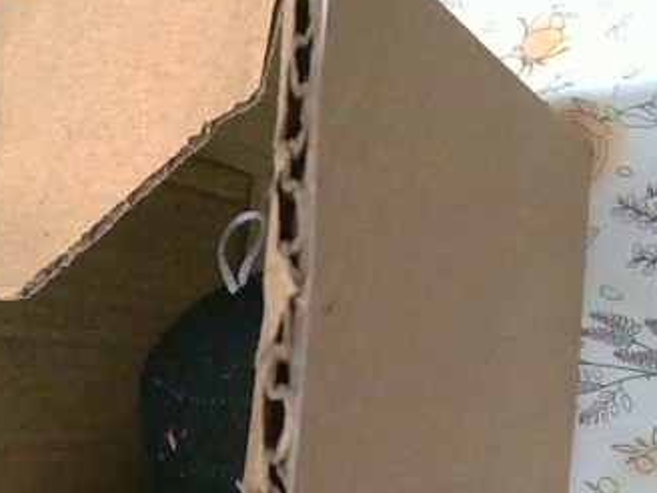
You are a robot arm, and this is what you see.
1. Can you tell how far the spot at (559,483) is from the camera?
Approx. 23.5 cm
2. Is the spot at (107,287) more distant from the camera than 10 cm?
Yes
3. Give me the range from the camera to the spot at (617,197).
Approx. 25.1 cm
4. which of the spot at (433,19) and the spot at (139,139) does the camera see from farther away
The spot at (433,19)
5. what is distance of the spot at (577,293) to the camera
Approx. 24.5 cm
